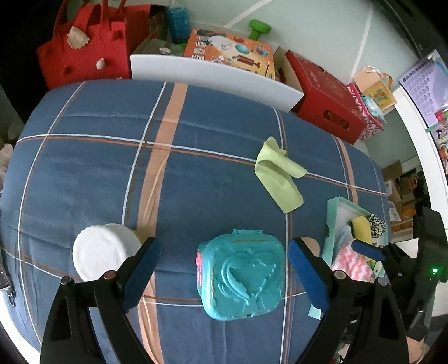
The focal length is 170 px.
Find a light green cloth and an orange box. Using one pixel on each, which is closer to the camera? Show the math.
Light green cloth: pixel (279, 174), depth ≈ 26.2 cm
Orange box: pixel (232, 53), depth ≈ 32.5 cm
Comparison: 26.2 < 32.5
Closer to the camera: light green cloth
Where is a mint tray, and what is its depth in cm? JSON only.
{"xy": [329, 224], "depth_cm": 26.9}
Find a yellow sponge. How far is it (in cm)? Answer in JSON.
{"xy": [361, 225], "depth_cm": 26.5}
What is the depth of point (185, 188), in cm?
22.6
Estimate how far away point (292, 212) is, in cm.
26.6
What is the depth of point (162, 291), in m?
0.182
